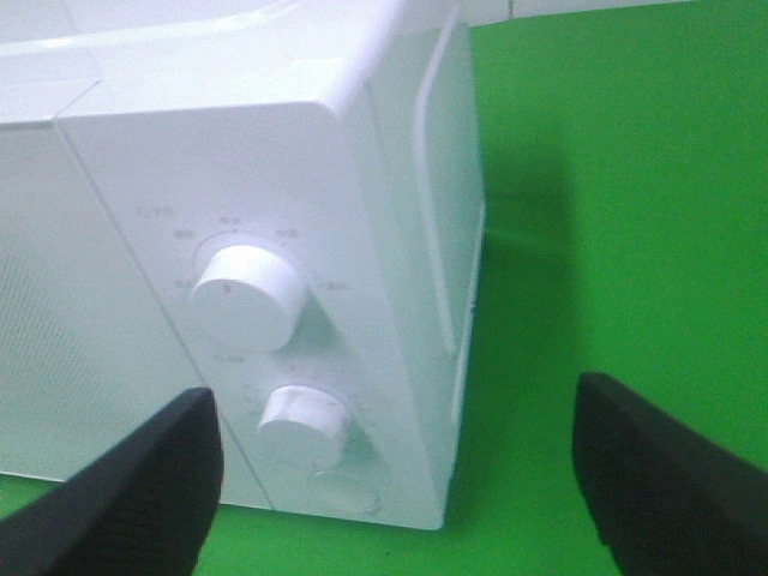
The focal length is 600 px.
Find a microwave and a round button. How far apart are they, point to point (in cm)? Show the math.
Microwave: at (244, 213), depth ~ 19.3 cm
Round button: at (249, 294), depth ~ 19.4 cm
Gap across the image ~ 2.6 cm
Depth gap = 19.4 - 19.3 = 0.1 cm
Distance = sqrt(gap across the image**2 + depth gap**2) = sqrt(2.6**2 + 0.1**2) = 2.6 cm
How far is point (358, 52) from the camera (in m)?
0.188
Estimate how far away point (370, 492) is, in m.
0.287
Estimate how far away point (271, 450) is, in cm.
25.2
